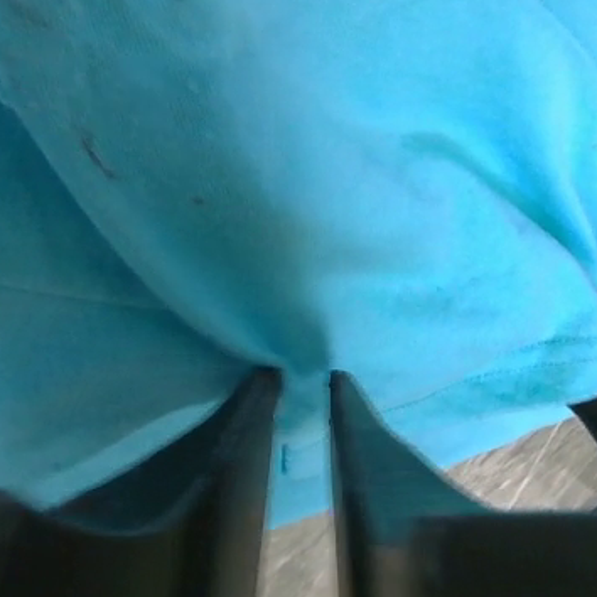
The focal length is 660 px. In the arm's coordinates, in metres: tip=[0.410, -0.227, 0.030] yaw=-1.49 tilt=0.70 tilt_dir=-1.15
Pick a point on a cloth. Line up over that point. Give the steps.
Cloth: pixel (297, 199)
Spot straight below the gripper: (296, 379)
Error right in the image: about 0.000 m
Error up in the image: about 0.046 m
Image right, in the arm's axes = (cos(yaw), sin(yaw)) = (cos(-1.49), sin(-1.49)) = (0.081, -0.997)
Image up, in the arm's axes = (-sin(yaw), cos(yaw)) = (0.997, 0.081)
Move = error right * image right + error up * image up = 0.000 * (0.081, -0.997) + 0.046 * (0.997, 0.081) = (0.046, 0.004) m
Goal = tip + move = (0.410, -0.227) + (0.046, 0.004) = (0.456, -0.223) m
Distance to move = sqrt(0.046^2 + 0.004^2) = 0.046 m
Lined up before the move (within 0.02 m)? 0.046 >= 0.02, so no
